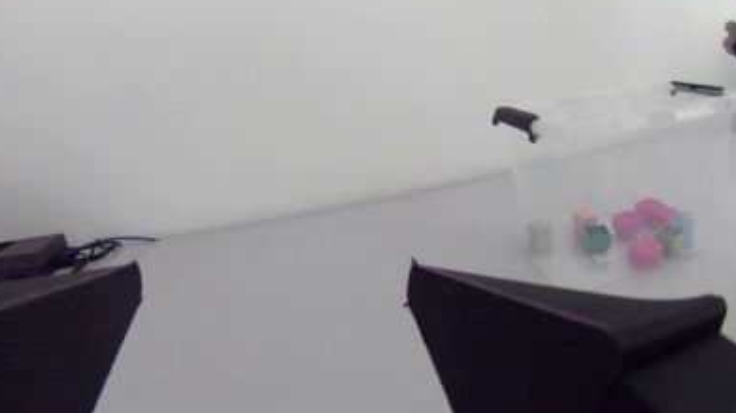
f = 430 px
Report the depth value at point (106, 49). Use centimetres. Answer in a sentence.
Point (106, 49) has a depth from the camera of 64.7 centimetres.
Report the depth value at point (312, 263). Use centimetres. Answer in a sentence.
Point (312, 263) has a depth from the camera of 59.0 centimetres.
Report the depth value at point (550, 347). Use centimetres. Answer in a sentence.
Point (550, 347) has a depth from the camera of 6.1 centimetres.
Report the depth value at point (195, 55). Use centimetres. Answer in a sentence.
Point (195, 55) has a depth from the camera of 68.3 centimetres.
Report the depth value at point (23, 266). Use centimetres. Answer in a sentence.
Point (23, 266) has a depth from the camera of 59.1 centimetres.
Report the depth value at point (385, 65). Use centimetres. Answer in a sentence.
Point (385, 65) has a depth from the camera of 74.8 centimetres.
